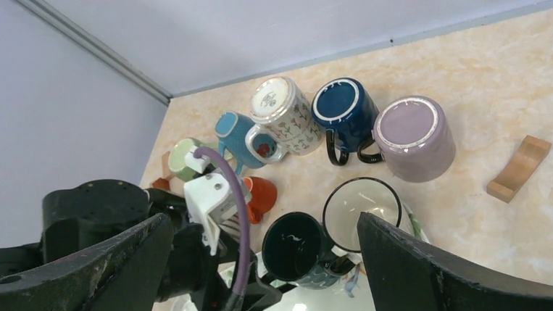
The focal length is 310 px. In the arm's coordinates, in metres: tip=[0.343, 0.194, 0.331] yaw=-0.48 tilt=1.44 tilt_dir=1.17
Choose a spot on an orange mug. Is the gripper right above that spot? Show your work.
Orange mug: at (262, 188)
Where the gripper would land: (407, 306)
Gap right in the picture ≈ -0.184 m
Gap up in the picture ≈ 0.198 m
Picture right, in the arm's axes = (cos(yaw), sin(yaw)) = (cos(-0.48), sin(-0.48)) = (0.887, -0.462)
Picture up, in the arm's axes = (-sin(yaw), cos(yaw)) = (0.462, 0.887)
Move = gap right * picture right + gap up * picture up = -0.184 * (0.887, -0.462) + 0.198 * (0.462, 0.887) = (-0.072, 0.261) m
Target = tip + move = (0.343, 0.194) + (-0.072, 0.261) = (0.271, 0.455) m
Distance to move = sqrt((-0.072)^2 + 0.261^2) = 0.271 m
Lined up (within 0.02 m)? 0.271 >= 0.02, so no
